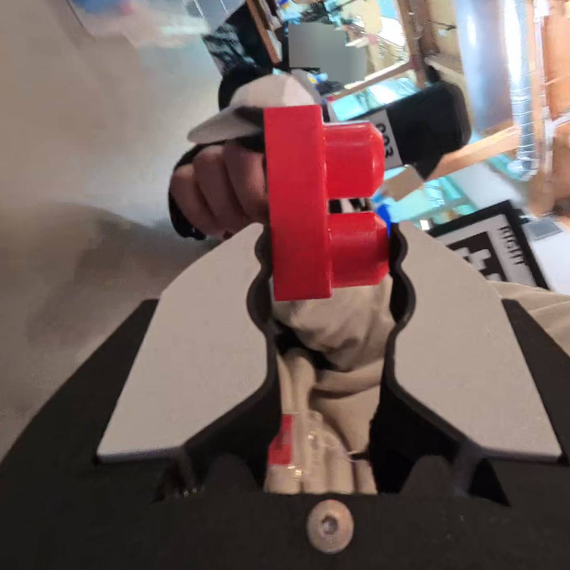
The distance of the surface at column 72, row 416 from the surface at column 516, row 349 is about 0.083 m.
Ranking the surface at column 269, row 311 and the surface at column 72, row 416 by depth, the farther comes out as the surface at column 269, row 311.
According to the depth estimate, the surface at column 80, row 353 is 0.189 m from the camera.
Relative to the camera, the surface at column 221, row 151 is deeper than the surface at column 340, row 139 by 0.114 m.
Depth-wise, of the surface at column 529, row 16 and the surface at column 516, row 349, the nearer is the surface at column 516, row 349.
